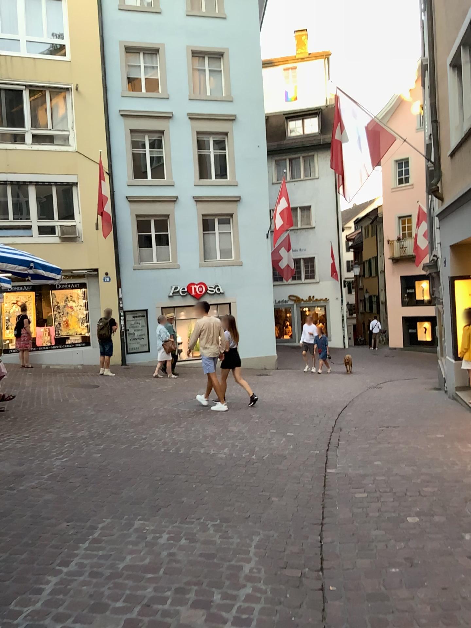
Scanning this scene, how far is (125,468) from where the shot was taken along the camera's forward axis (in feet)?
15.2

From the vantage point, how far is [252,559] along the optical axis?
2.98m

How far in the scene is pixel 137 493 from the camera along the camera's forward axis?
4031 millimetres

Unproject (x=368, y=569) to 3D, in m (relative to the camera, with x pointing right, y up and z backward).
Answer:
(0.73, -1.43, -2.85)

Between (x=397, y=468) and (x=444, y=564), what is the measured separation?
5.91 feet

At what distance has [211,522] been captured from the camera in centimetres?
350

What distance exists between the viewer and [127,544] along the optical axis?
3133 millimetres

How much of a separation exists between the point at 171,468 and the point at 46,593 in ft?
6.93

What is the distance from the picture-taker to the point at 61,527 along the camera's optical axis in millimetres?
3369

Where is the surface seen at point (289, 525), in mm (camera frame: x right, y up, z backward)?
(368, -1458, -3490)

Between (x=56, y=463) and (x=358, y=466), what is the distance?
9.00 ft

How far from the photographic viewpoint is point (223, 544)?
3.16 m

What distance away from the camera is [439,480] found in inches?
167

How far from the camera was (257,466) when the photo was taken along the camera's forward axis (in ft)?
15.8

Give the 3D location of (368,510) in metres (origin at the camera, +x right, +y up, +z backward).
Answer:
(0.95, -1.44, -3.69)
